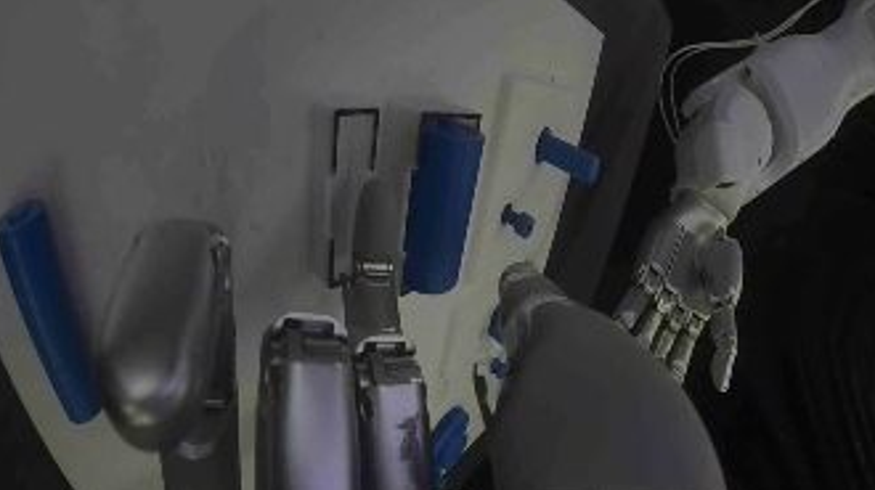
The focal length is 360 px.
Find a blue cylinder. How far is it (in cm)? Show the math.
Pixel: (446, 173)
Endpoints: (408, 201), (471, 212)
Apparent size = √((471 − 408)² + (212 − 201)²) = 64 px
Real size ≈ 2.7 cm
Distance = focal length × real size ÷ apparent size = 360 × 2.7 ÷ 64 = 15.2 cm
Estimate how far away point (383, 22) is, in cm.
11.9
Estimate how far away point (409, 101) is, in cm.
14.3
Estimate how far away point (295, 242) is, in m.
0.129
